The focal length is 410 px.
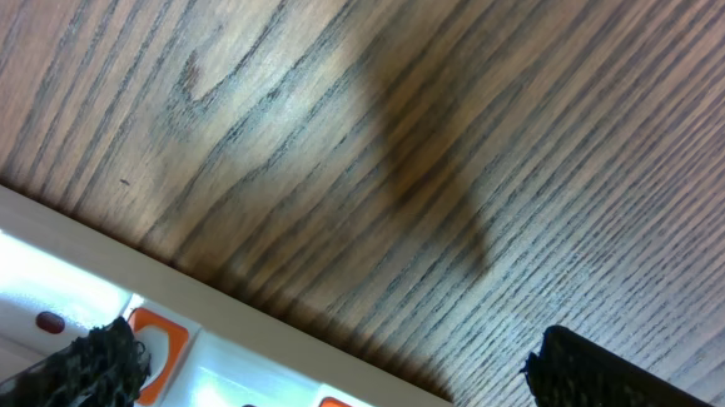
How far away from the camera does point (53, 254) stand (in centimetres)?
9.7

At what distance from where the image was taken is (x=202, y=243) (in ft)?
0.380

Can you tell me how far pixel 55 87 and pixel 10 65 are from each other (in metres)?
0.012

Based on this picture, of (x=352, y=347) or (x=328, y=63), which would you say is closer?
(x=328, y=63)

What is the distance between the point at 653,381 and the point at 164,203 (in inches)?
4.58

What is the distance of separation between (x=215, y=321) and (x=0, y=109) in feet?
0.269

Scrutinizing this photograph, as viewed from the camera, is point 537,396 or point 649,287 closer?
point 537,396

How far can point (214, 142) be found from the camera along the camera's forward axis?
107mm

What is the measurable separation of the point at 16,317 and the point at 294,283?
6.8 cm

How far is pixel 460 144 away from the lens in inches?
4.25

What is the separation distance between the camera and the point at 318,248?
11.7 cm

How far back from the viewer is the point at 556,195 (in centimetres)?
11.2

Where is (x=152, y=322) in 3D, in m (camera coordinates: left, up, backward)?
(0.053, -0.030, -0.100)

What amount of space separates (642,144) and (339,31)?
84 mm

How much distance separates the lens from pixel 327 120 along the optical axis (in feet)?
0.348

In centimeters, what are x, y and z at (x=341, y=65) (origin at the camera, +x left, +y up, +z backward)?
(0.6, 3.5, -10.2)

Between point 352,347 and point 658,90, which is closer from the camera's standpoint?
point 658,90

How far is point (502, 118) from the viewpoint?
10.6 cm

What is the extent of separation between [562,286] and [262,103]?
3.90 inches

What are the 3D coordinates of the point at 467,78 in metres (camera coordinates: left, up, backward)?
(-0.026, 0.032, -0.103)

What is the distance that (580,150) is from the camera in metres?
0.109
